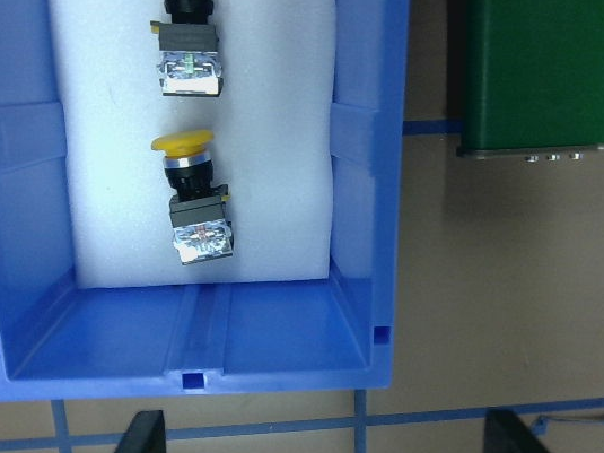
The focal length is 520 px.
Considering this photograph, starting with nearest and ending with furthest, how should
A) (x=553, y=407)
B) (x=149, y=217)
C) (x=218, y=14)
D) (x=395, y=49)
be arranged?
(x=395, y=49) < (x=218, y=14) < (x=149, y=217) < (x=553, y=407)

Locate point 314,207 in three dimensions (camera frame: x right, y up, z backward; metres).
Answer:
(0.008, 0.013, -0.353)

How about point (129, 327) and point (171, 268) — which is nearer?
point (129, 327)

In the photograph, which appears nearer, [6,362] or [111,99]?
[6,362]

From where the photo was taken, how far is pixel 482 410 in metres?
0.447

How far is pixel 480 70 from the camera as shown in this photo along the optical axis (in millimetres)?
305

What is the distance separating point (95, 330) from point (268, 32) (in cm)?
20.8

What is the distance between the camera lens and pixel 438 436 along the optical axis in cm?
44.9

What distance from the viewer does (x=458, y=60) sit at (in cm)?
36.5

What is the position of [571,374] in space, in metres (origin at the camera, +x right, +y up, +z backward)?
(0.229, -0.126, -0.448)

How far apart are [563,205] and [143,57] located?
324mm

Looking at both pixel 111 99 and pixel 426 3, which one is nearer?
pixel 111 99

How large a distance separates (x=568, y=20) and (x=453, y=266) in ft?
0.613

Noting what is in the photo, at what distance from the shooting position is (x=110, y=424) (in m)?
0.413

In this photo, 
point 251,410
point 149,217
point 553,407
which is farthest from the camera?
point 553,407

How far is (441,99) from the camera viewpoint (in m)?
0.375

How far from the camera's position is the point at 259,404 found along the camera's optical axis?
1.389 feet

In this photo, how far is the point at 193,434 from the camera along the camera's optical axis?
0.423 meters

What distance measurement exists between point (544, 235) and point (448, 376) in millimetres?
137

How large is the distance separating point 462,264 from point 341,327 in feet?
0.484

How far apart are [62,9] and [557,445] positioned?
51.3 centimetres

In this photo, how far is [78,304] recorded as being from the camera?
1.089 feet

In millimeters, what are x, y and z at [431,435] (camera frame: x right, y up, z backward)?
(111, -178, -448)
